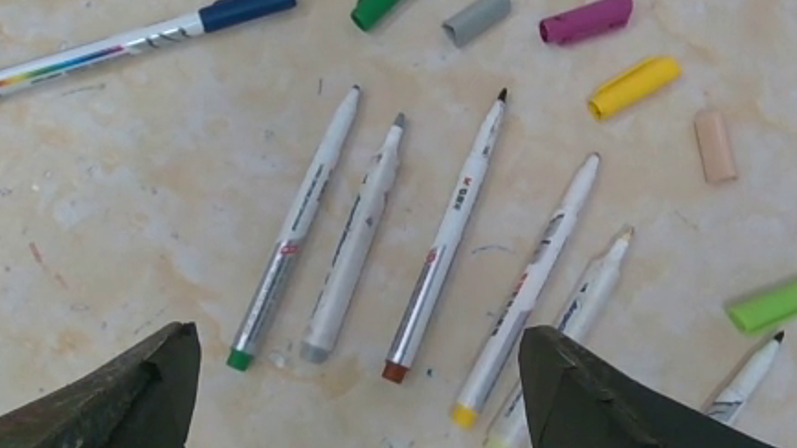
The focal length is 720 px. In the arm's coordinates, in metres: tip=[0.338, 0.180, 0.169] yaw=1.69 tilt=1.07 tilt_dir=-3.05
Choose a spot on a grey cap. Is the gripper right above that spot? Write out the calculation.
Grey cap: at (487, 11)
Spot straight below the gripper: (350, 359)
Gap right in the picture ≈ 0.059 m
Gap up in the picture ≈ 0.151 m
Picture right, in the arm's axes = (cos(yaw), sin(yaw)) = (cos(1.69), sin(1.69)) = (-0.119, 0.993)
Picture up, in the arm's axes = (-sin(yaw), cos(yaw)) = (-0.993, -0.119)
Move = gap right × picture right + gap up × picture up = 0.059 × (-0.119, 0.993) + 0.151 × (-0.993, -0.119) = (-0.157, 0.041) m
New position = tip + move = (0.338, 0.180) + (-0.157, 0.041) = (0.181, 0.221) m
Distance to move = √((-0.157)² + 0.041²) = 0.162 m
Lined up (within 0.02 m)? 0.162 ≥ 0.02, so no
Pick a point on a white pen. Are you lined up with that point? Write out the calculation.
White pen: at (496, 351)
Spot straight below the gripper: (350, 359)
Gap right in the picture ≈ 0.059 m
Gap up in the picture ≈ 0.003 m
Picture right, in the arm's axes = (cos(yaw), sin(yaw)) = (cos(1.69), sin(1.69)) = (-0.119, 0.993)
Picture up, in the arm's axes = (-sin(yaw), cos(yaw)) = (-0.993, -0.119)
Move = gap right × picture right + gap up × picture up = 0.059 × (-0.119, 0.993) + 0.003 × (-0.993, -0.119) = (-0.010, 0.058) m
New position = tip + move = (0.338, 0.180) + (-0.010, 0.058) = (0.328, 0.238) m
Distance to move = √((-0.010)² + 0.058²) = 0.059 m
Lined up (within 0.02 m)? 0.059 ≥ 0.02, so no
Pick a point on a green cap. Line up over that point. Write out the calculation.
Green cap: at (770, 307)
Spot straight below the gripper: (350, 359)
Gap right in the picture ≈ 0.176 m
Gap up in the picture ≈ 0.021 m
Picture right, in the arm's axes = (cos(yaw), sin(yaw)) = (cos(1.69), sin(1.69)) = (-0.119, 0.993)
Picture up, in the arm's axes = (-sin(yaw), cos(yaw)) = (-0.993, -0.119)
Move = gap right × picture right + gap up × picture up = 0.176 × (-0.119, 0.993) + 0.021 × (-0.993, -0.119) = (-0.042, 0.172) m
New position = tip + move = (0.338, 0.180) + (-0.042, 0.172) = (0.296, 0.352) m
Distance to move = √((-0.042)² + 0.172²) = 0.177 m
Lined up before the move (within 0.02 m)? 0.177 ≥ 0.02, so no
